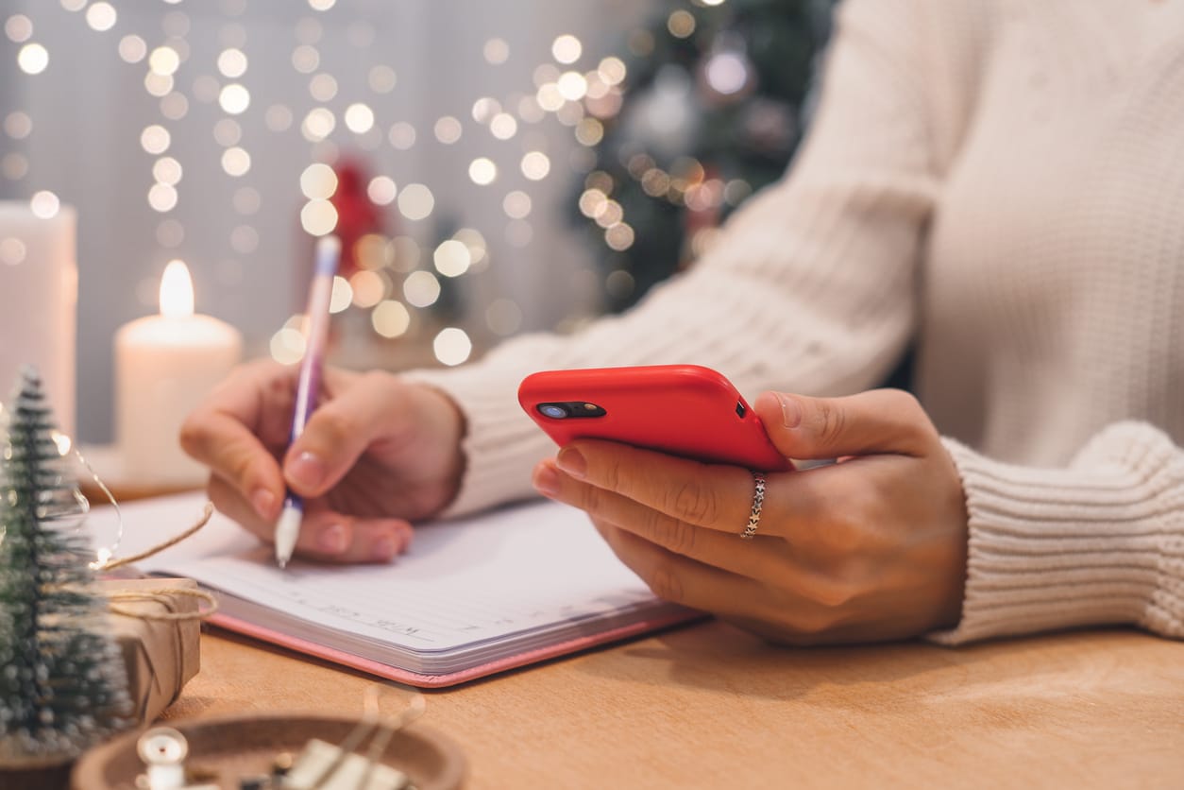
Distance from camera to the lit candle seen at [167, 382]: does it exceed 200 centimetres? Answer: no
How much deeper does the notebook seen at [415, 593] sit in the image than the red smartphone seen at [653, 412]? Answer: 7.9 centimetres
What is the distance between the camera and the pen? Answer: 64.8 centimetres
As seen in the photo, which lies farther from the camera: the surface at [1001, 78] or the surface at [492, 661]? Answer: the surface at [1001, 78]
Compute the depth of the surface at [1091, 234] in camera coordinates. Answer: 75.0 centimetres
